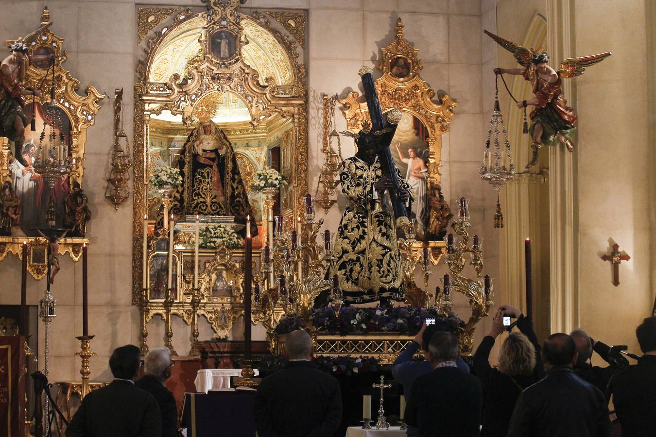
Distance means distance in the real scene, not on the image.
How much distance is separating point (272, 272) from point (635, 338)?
5.53 meters

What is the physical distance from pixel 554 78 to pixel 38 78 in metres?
7.77

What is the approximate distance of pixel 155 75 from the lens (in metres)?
15.1

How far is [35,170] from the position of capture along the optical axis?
43.8ft

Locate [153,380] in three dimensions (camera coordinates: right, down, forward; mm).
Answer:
(-1134, 1055, 6160)

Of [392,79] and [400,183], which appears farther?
[392,79]

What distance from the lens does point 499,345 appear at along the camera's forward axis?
47.9 feet

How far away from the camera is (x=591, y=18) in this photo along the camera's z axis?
37.2 feet

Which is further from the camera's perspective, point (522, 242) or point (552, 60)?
point (522, 242)

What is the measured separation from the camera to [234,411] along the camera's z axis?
802 cm

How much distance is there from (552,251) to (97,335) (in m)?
6.86

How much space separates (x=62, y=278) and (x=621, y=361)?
31.3ft

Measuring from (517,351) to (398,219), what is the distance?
167 inches

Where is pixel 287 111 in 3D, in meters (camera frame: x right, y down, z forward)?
(-0.63, -1.69, 14.98)

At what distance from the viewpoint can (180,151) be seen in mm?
15383

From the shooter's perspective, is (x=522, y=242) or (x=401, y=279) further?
(x=522, y=242)

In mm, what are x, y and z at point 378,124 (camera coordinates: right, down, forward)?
(553, -1030, 10344)

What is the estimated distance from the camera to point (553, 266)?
11.3 metres

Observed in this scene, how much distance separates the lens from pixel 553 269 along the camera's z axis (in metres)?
11.3

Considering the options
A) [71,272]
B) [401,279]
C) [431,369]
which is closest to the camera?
[431,369]

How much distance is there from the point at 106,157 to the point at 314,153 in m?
3.19

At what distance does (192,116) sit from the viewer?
15.1m

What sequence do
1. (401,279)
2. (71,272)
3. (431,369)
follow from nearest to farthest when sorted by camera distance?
(431,369) → (401,279) → (71,272)
